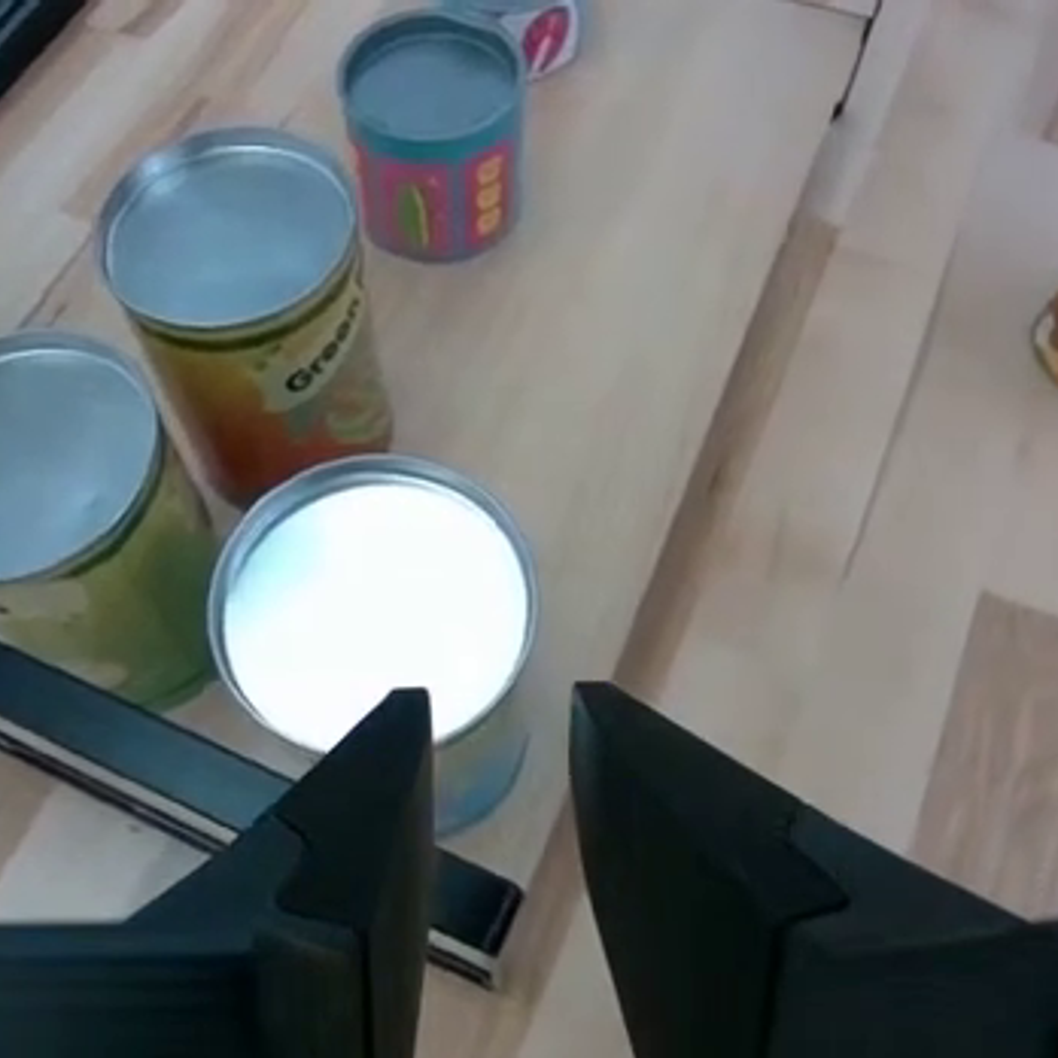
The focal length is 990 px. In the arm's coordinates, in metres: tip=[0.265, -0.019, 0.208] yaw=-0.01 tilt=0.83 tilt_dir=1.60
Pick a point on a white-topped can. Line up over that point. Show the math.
White-topped can: at (375, 594)
Going straight down, the gripper lands at: (473, 946)
Offset right in the picture: about -0.021 m
Offset up in the picture: about 0.057 m
Picture right, in the arm's axes = (cos(yaw), sin(yaw)) = (cos(-0.01), sin(-0.01)) = (1.000, -0.010)
Picture up, in the arm's axes = (-sin(yaw), cos(yaw)) = (0.010, 1.000)
Move = offset right * picture right + offset up * picture up = -0.021 * (1.000, -0.010) + 0.057 * (0.010, 1.000) = (-0.020, 0.057) m
Goal = tip + move = (0.265, -0.019) + (-0.020, 0.057) = (0.245, 0.038) m
Distance to move = sqrt((-0.020)^2 + 0.057^2) = 0.060 m
Lined up before the move (within 0.02 m)? 0.060 >= 0.02, so no
